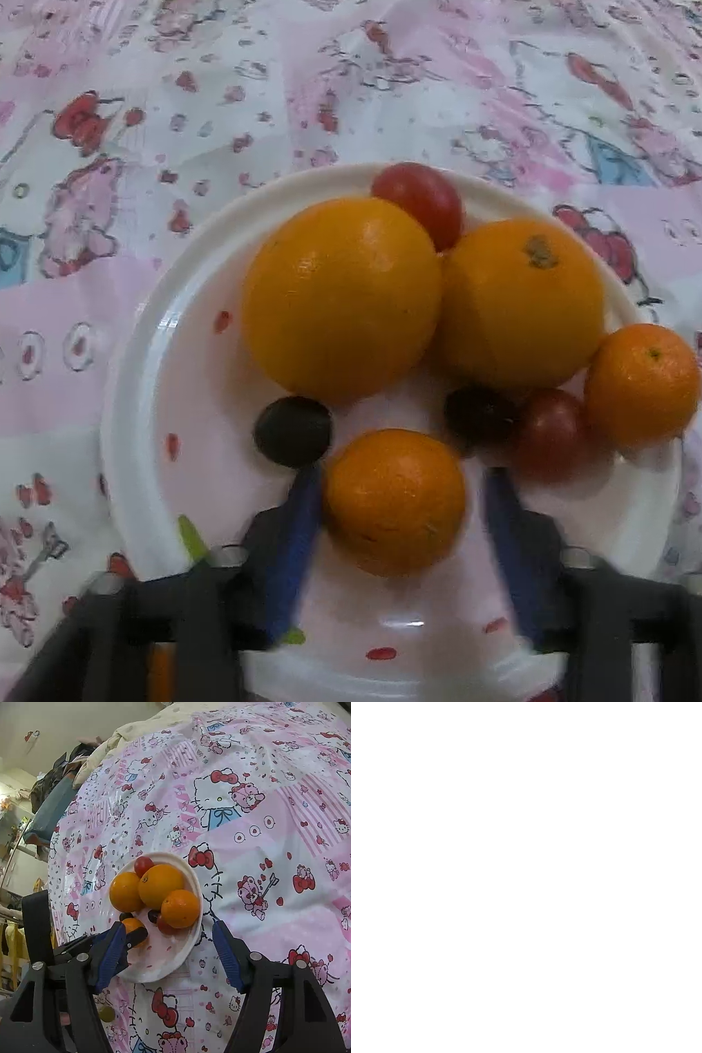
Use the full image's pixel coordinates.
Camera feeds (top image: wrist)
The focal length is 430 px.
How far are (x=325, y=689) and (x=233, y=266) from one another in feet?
0.455

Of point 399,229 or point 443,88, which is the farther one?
point 443,88

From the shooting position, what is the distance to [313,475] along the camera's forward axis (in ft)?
0.373

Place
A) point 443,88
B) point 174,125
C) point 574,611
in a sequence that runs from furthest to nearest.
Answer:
1. point 443,88
2. point 174,125
3. point 574,611

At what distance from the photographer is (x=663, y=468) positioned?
11.9 centimetres

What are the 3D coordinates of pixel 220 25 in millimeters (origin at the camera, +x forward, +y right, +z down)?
(198, -88, -200)

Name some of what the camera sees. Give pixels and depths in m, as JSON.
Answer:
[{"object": "white plate", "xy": [136, 409], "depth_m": 0.120}, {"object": "red cherry tomato", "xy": [419, 202], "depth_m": 0.134}, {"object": "small orange", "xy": [395, 503], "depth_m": 0.098}]

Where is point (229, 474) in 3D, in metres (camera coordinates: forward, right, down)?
(0.132, -0.040, 0.040)

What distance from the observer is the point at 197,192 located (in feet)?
0.528

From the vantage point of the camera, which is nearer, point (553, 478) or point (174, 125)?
point (553, 478)

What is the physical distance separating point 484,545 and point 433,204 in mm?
117

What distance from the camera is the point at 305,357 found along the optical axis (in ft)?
0.372

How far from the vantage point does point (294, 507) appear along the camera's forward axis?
96mm

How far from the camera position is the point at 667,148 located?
19.2cm

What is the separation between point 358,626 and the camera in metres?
0.112

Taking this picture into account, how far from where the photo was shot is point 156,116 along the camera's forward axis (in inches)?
6.53

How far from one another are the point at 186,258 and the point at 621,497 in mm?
177

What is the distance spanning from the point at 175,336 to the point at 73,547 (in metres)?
0.085
